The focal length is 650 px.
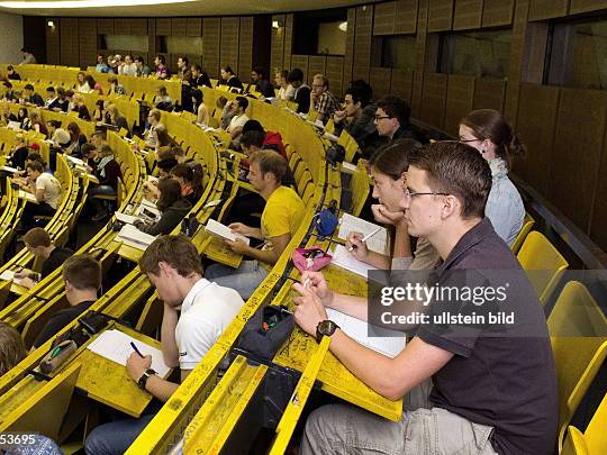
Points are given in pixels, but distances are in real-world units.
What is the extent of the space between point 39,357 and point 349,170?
107 inches

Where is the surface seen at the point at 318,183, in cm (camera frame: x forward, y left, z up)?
(443, -10, 30)

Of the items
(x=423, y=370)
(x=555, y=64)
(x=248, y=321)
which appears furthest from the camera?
(x=555, y=64)

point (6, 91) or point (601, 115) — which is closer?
point (601, 115)

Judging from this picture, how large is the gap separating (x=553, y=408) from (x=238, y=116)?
7.54 meters

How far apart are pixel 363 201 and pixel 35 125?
8.26m

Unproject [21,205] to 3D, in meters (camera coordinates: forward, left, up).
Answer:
(7.64, 3.32, 0.26)

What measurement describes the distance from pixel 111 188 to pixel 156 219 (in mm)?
2827

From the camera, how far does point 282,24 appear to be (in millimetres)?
15267

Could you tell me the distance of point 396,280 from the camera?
2.62 meters

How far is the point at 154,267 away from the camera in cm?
272

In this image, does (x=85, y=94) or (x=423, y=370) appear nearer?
(x=423, y=370)

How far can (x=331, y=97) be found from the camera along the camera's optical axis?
826cm

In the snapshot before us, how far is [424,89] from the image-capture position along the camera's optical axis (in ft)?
30.3

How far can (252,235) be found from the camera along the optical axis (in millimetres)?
4064

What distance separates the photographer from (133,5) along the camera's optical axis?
640 inches

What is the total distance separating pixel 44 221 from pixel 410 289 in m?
6.24

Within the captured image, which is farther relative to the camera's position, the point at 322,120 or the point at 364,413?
the point at 322,120

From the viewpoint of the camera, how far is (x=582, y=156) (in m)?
4.53

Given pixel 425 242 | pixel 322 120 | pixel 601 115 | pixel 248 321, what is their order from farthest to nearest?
pixel 322 120, pixel 601 115, pixel 425 242, pixel 248 321

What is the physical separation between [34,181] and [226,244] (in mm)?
4683

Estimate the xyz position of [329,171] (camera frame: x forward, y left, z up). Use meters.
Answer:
(4.82, -0.20, 0.42)

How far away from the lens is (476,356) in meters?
1.74
